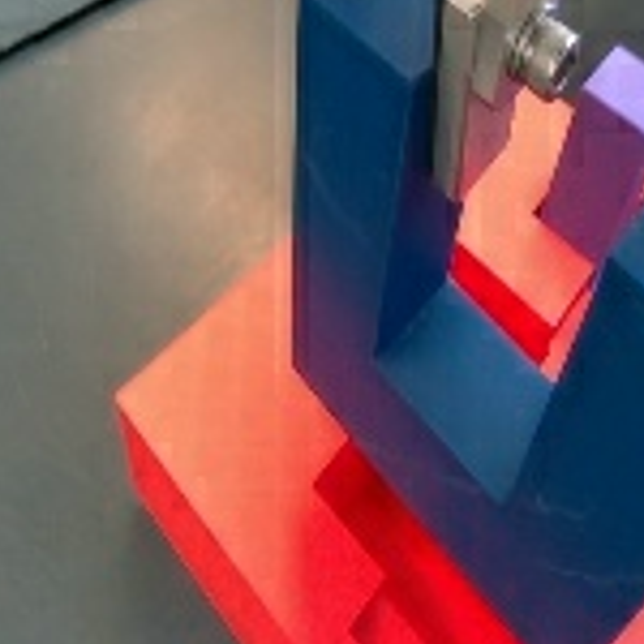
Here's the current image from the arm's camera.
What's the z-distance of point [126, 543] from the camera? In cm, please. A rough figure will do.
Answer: Looks like 26 cm.
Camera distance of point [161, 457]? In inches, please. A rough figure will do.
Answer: Roughly 9 in.
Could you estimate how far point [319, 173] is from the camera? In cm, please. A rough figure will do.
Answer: Maybe 15 cm.
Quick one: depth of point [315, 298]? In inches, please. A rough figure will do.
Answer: 7 in.
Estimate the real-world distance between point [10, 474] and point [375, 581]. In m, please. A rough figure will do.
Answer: Estimated: 0.15 m.
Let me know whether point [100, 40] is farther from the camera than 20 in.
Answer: no
